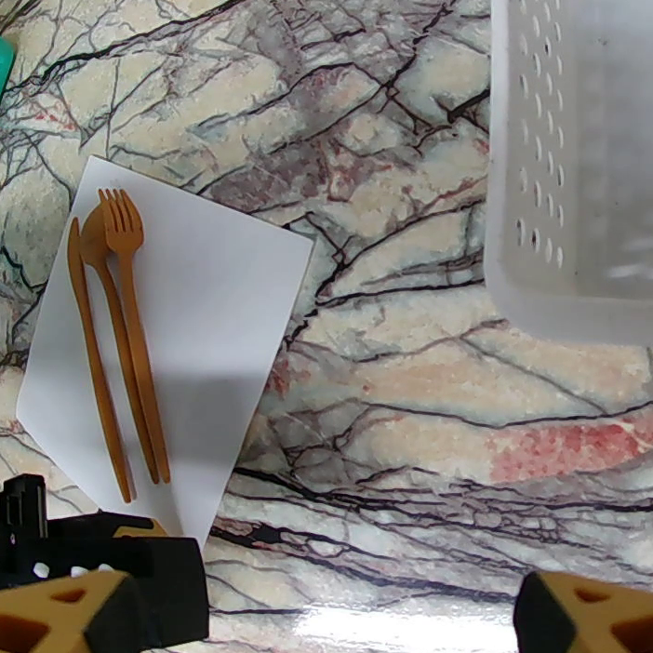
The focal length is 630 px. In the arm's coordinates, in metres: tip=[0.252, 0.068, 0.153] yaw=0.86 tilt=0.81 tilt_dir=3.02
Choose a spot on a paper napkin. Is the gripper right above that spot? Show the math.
Paper napkin: at (198, 299)
Spot straight below the gripper: (545, 436)
Error right in the image: about -0.177 m
Error up in the image: about 0.064 m
Image right, in the arm's axes = (cos(yaw), sin(yaw)) = (cos(0.86), sin(0.86)) = (0.652, 0.758)
Image up, in the arm's axes = (-sin(yaw), cos(yaw)) = (-0.758, 0.652)
Move = error right * image right + error up * image up = -0.177 * (0.652, 0.758) + 0.064 * (-0.758, 0.652) = (-0.164, -0.092) m
New position = tip + move = (0.252, 0.068) + (-0.164, -0.092) = (0.088, -0.024) m
Distance to move = sqrt((-0.164)^2 + (-0.092)^2) = 0.188 m
Lined up (within 0.02 m)? 0.188 >= 0.02, so no
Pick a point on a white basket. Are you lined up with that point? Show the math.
White basket: at (532, 160)
Spot straight below the gripper: (545, 436)
Error right in the image: about 0.011 m (measured parallel to the ground, though from here the point appears left of the landing spot)
Error up in the image: about 0.090 m
Image right, in the arm's axes = (cos(yaw), sin(yaw)) = (cos(0.86), sin(0.86)) = (0.652, 0.758)
Image up, in the arm's axes = (-sin(yaw), cos(yaw)) = (-0.758, 0.652)
Move = error right * image right + error up * image up = 0.011 * (0.652, 0.758) + 0.090 * (-0.758, 0.652) = (-0.061, 0.067) m
New position = tip + move = (0.252, 0.068) + (-0.061, 0.067) = (0.191, 0.135) m
Distance to move = sqrt((-0.061)^2 + 0.067^2) = 0.091 m
Lined up (within 0.02 m)? 0.091 >= 0.02, so no
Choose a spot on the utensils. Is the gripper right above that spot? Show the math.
Utensils: at (119, 337)
Spot straight below the gripper: (545, 436)
Error right in the image: about -0.235 m
Error up in the image: about 0.043 m
Image right, in the arm's axes = (cos(yaw), sin(yaw)) = (cos(0.86), sin(0.86)) = (0.652, 0.758)
Image up, in the arm's axes = (-sin(yaw), cos(yaw)) = (-0.758, 0.652)
Move = error right * image right + error up * image up = -0.235 * (0.652, 0.758) + 0.043 * (-0.758, 0.652) = (-0.186, -0.150) m
New position = tip + move = (0.252, 0.068) + (-0.186, -0.150) = (0.066, -0.082) m
Distance to move = sqrt((-0.186)^2 + (-0.150)^2) = 0.239 m
Lined up (within 0.02 m)? 0.239 >= 0.02, so no
